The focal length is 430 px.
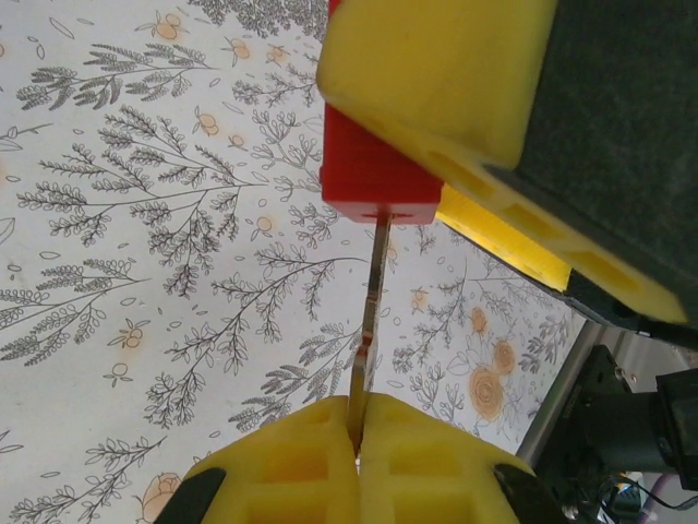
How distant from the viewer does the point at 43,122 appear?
196mm

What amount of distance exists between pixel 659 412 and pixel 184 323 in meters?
0.354

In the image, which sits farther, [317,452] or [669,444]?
[669,444]

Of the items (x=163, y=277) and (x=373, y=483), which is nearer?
(x=373, y=483)

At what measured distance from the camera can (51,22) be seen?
0.213m

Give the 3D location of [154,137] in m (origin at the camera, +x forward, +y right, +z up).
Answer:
(0.227, -0.107, 0.067)

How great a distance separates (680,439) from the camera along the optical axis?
0.982ft

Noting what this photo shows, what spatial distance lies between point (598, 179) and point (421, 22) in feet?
0.087

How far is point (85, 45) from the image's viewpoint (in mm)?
219

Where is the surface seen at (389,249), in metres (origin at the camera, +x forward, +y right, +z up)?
(0.309, 0.027, 0.010)

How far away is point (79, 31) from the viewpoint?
0.720 ft

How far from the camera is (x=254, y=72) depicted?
0.283 metres

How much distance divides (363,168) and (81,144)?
0.633 feet

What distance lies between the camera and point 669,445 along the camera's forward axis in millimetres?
313

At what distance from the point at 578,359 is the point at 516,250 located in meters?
0.383

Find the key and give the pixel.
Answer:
[373,274]

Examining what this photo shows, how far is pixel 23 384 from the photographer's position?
0.164 meters

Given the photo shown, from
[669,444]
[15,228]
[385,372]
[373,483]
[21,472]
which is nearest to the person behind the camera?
[373,483]
